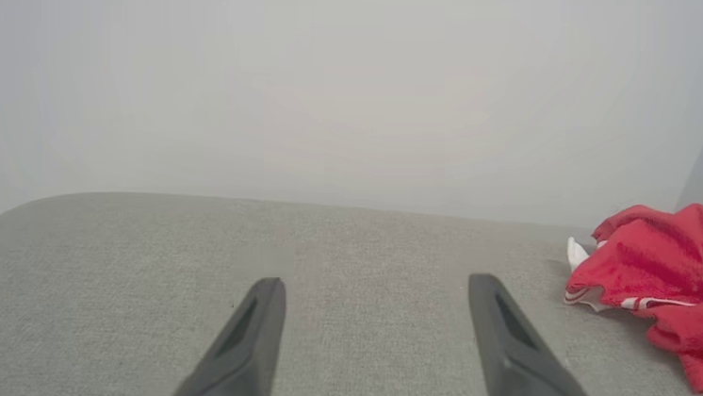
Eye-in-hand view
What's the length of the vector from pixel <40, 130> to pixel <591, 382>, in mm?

Approximately 750 millimetres.

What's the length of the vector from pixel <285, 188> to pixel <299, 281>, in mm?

Approximately 374 millimetres.

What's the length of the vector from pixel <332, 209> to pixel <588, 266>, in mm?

Approximately 256 millimetres.

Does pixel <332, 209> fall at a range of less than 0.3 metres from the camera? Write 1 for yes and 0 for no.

0

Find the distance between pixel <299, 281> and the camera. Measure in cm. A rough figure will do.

Approximately 37 centimetres.

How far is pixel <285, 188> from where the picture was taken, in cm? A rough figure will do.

Approximately 73 centimetres.

